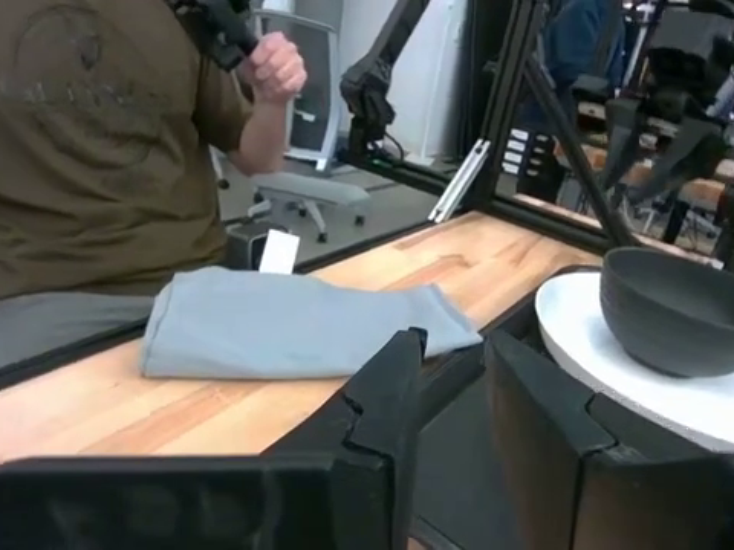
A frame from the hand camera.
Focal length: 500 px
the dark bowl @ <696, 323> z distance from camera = 36.4 centimetres
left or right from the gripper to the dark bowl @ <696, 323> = right
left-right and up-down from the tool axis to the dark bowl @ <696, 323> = right: 19.5 centimetres, down: 10.6 centimetres
